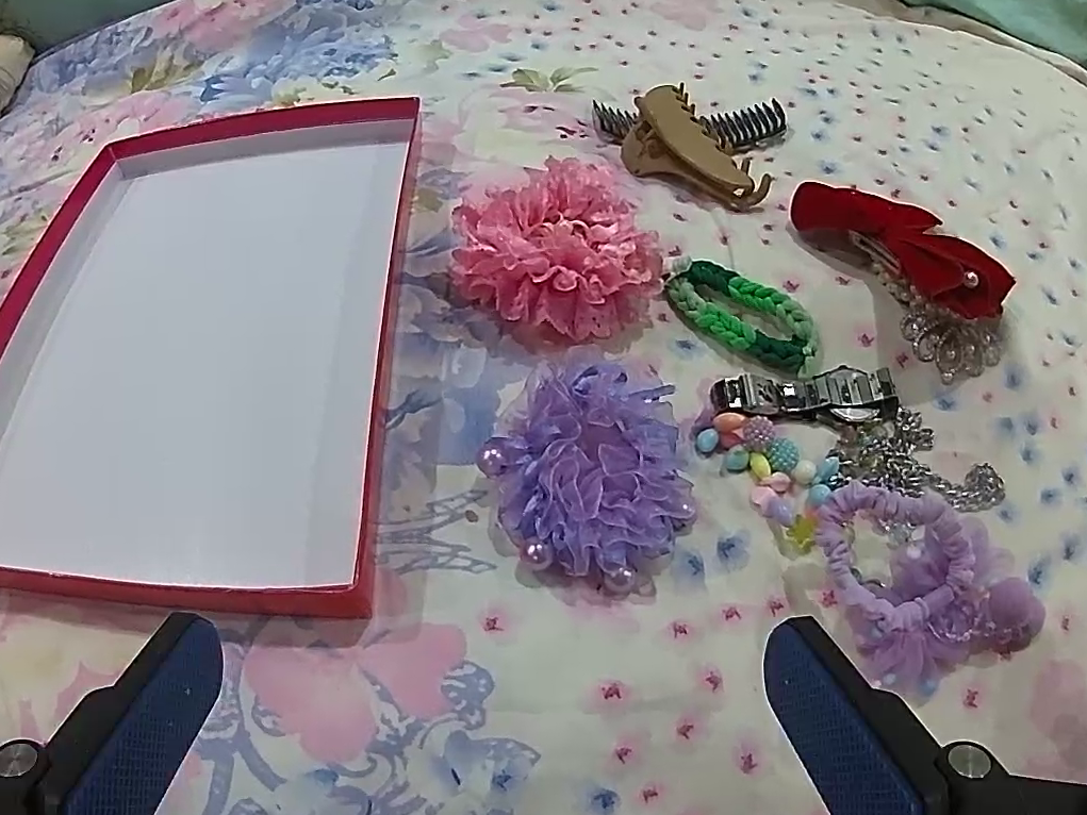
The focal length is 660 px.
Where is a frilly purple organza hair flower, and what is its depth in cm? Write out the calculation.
Pixel: (586, 464)
Edge pixels: (516, 414), (675, 533)
Size in the image = √((675 - 516)² + (533 - 414)²) = 199 px
Physical size ≈ 6.7 cm
Distance = focal length × physical size / size in the image = 660 × 6.7 / 199 = 22.2 cm
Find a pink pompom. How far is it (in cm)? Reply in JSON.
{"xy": [556, 252], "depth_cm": 26.0}
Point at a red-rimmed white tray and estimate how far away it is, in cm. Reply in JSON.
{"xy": [165, 420], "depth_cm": 25.8}
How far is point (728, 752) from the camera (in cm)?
18.6
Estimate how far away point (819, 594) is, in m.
0.22
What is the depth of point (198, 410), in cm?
26.0
